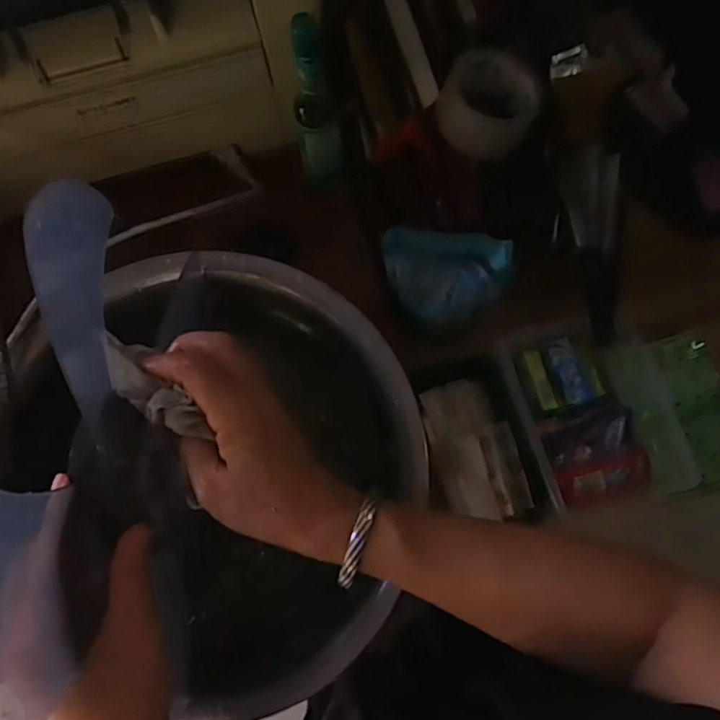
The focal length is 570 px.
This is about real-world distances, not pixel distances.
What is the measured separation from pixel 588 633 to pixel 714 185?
536 mm

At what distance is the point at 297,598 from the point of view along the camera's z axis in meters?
0.442

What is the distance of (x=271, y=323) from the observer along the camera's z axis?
46.9 cm

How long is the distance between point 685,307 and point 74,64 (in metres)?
0.717

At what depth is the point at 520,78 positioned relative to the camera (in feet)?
1.714

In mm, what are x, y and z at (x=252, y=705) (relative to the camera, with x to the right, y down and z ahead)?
(-73, 234, 387)

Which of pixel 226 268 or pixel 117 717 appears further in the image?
pixel 226 268

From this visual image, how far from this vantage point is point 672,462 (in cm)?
54.3

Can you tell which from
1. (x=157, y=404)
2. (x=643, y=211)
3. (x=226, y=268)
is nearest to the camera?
(x=157, y=404)

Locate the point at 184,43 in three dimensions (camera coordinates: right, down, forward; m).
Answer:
(-0.137, -0.247, 0.446)

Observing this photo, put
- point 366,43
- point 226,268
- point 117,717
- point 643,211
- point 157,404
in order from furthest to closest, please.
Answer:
1. point 643,211
2. point 366,43
3. point 226,268
4. point 157,404
5. point 117,717

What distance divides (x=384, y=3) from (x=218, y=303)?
1.276 feet

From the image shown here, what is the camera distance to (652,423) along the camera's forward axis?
0.552m

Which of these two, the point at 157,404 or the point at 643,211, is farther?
the point at 643,211

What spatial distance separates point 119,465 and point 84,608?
75 millimetres

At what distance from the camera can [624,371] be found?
557 millimetres

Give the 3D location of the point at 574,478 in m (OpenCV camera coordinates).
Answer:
(0.189, 0.105, 0.504)

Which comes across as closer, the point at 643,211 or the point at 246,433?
the point at 246,433

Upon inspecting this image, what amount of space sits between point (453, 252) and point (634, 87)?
402 mm

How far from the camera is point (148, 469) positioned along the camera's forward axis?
0.339m

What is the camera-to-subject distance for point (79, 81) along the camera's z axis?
1.499 ft

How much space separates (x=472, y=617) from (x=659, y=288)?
595 mm

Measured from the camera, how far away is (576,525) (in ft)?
1.588
